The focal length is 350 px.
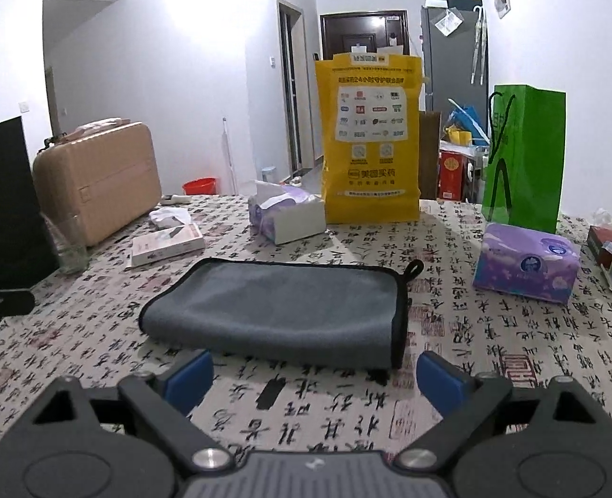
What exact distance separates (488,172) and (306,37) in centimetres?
413.8

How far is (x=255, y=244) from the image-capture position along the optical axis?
0.59 m

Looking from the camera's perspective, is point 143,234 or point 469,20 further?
point 469,20

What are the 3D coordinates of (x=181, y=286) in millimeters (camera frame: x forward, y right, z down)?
(439, -163, 47)

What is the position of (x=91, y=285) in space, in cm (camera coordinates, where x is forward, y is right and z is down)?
(50.7, -35.9, 5.5)

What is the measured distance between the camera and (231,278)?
18.22 inches

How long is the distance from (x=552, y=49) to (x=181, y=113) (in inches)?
113.73

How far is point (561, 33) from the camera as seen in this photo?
2.894 feet

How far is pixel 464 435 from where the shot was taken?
0.06 meters

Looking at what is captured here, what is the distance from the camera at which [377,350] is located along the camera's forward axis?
297mm

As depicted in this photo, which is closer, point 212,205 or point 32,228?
point 32,228

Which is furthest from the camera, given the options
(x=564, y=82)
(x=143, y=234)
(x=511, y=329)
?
(x=564, y=82)

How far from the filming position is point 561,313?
34.0 centimetres

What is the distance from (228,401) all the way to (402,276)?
0.27 meters

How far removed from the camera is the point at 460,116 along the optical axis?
2.36 metres

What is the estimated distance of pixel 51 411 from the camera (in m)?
0.06

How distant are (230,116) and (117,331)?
2760 millimetres

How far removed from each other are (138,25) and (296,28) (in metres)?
1.88

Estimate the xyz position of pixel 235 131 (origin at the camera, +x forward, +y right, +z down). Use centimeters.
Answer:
(287.4, -60.3, -101.2)

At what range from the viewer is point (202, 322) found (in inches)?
13.91

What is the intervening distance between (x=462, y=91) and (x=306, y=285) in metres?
2.87

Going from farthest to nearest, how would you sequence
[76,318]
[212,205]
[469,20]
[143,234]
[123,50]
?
[123,50] → [469,20] → [212,205] → [143,234] → [76,318]

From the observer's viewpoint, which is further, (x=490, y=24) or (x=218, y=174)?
(x=218, y=174)
